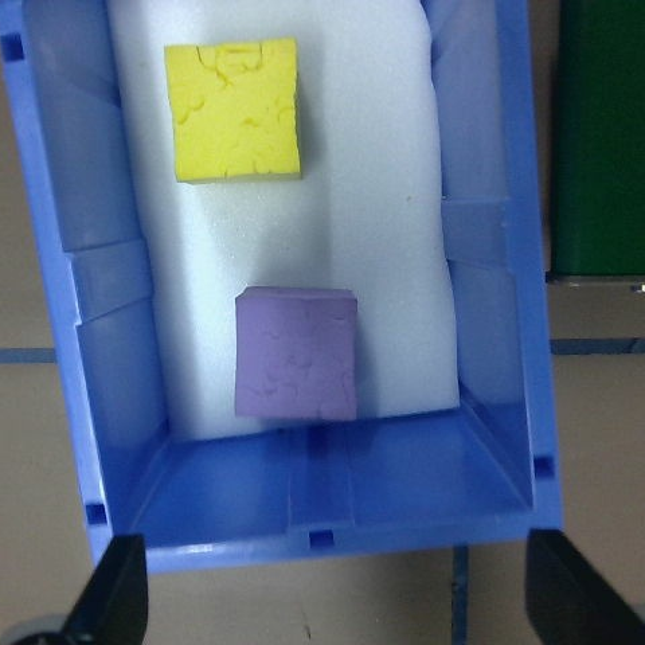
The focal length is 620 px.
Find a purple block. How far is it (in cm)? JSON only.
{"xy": [294, 355], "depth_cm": 30.0}
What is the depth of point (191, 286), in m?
0.352
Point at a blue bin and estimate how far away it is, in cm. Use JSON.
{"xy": [54, 242], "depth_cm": 24.9}
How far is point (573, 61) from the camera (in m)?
0.299
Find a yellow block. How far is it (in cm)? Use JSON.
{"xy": [235, 112], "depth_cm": 28.4}
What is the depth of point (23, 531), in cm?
42.5
